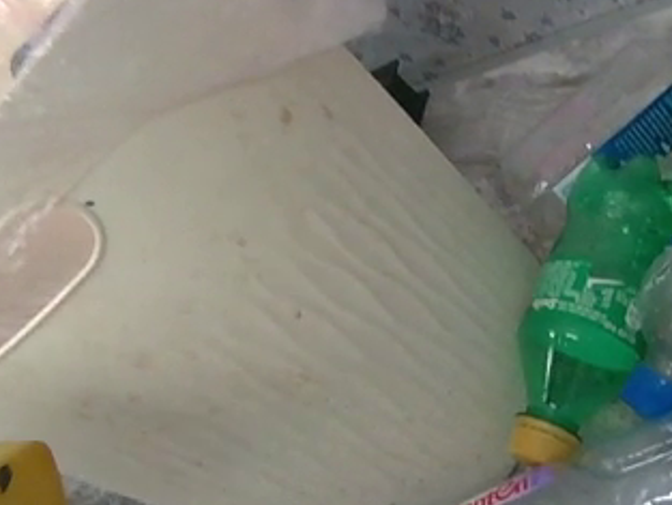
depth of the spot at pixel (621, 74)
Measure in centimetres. roughly 45.7 centimetres
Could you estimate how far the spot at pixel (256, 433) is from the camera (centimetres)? roughly 35.9 centimetres
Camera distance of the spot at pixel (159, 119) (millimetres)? roughly 292 millimetres
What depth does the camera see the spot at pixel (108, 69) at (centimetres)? roughly 27.6 centimetres
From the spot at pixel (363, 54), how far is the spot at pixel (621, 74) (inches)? roughly 13.4 inches
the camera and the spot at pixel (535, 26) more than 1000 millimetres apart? no
